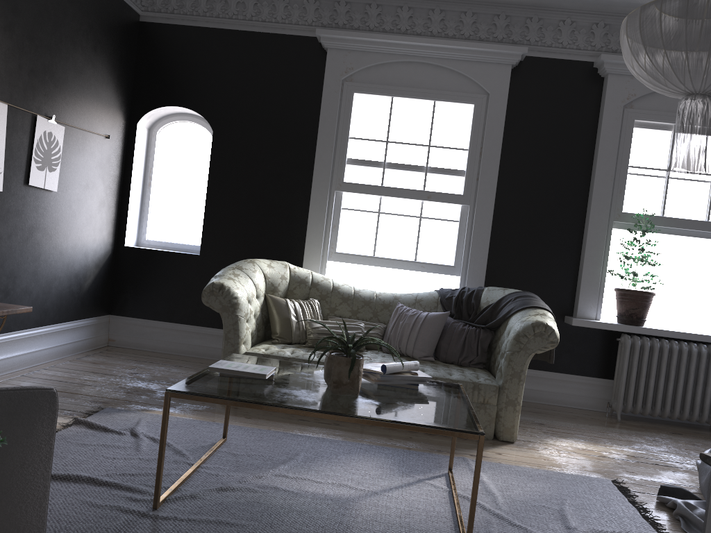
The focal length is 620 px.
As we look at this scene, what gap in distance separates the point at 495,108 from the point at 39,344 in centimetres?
477

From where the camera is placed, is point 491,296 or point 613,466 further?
point 491,296

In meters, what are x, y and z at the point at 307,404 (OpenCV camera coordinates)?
(-0.22, 0.58, 2.83)

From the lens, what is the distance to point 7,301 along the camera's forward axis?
4.89 metres

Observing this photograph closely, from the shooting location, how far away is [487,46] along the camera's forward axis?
597 cm

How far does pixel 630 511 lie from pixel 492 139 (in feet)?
12.3

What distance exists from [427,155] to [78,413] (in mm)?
3952

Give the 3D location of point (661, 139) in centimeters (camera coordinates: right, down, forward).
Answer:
(299, -136, 602)

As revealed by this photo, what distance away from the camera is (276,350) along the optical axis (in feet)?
16.1

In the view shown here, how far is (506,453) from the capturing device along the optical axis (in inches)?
172

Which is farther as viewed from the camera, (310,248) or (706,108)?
(310,248)

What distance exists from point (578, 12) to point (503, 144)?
1435 millimetres

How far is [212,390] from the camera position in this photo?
2.88m

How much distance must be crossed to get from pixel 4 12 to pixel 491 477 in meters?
4.68

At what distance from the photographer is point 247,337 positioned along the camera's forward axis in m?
4.95

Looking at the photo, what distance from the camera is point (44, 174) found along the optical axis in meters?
5.14

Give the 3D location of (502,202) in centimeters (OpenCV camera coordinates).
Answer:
(149, -78, 625)

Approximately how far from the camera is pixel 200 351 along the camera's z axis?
21.3 feet

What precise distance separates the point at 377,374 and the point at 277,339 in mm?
2021

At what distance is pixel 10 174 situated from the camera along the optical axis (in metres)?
4.73

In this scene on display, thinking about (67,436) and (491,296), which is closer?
(67,436)

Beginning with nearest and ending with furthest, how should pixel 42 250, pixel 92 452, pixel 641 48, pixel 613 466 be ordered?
pixel 641 48 < pixel 92 452 < pixel 613 466 < pixel 42 250

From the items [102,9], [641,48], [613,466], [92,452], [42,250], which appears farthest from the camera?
[102,9]
